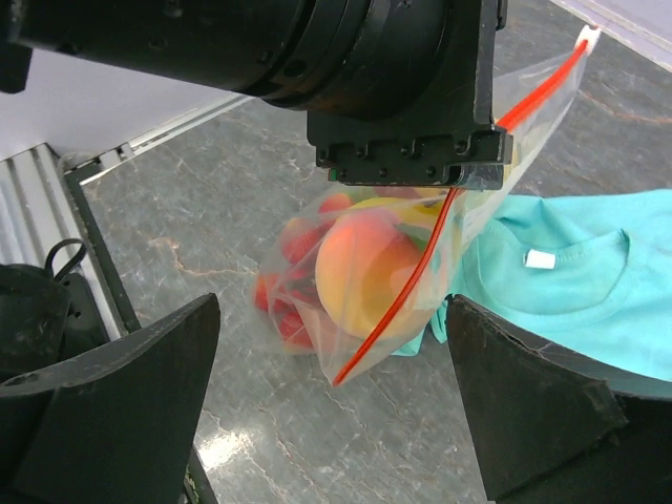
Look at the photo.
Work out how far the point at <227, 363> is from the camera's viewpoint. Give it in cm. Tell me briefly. Looks like 37.6cm.
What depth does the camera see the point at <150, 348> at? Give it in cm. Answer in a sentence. It's about 9.5cm away.
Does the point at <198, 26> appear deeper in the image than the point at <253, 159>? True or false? False
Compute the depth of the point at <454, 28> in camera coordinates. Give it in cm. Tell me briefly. Looks like 12.3cm.
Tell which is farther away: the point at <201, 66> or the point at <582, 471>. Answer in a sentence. The point at <201, 66> lies farther out.
